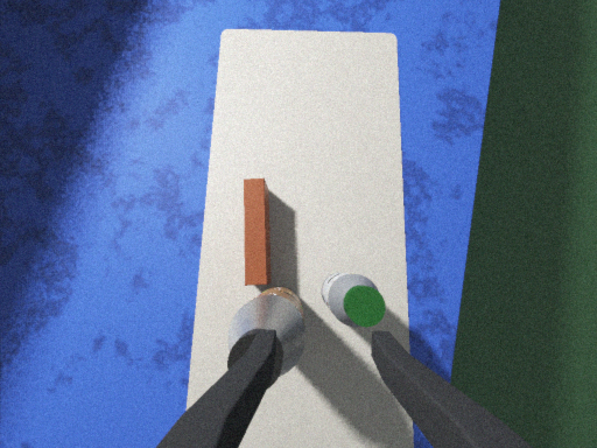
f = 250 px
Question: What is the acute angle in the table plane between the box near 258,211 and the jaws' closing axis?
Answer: 87 degrees.

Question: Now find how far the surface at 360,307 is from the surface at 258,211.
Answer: 15 cm.

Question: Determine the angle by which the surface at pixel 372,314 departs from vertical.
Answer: 90 degrees.

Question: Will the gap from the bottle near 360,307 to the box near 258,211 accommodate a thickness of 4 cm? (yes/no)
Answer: Yes.

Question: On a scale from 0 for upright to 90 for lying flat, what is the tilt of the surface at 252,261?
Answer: 90 degrees.

